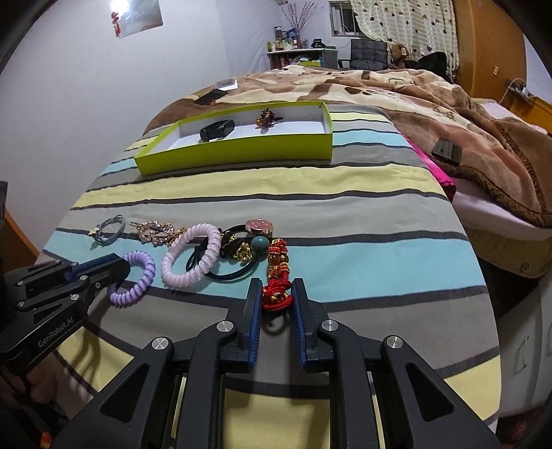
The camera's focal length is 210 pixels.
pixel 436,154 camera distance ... 36.0 centimetres
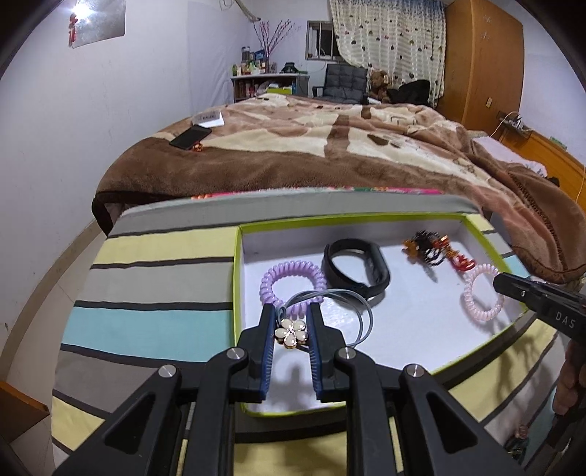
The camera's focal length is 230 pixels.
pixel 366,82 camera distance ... 171.5 centimetres
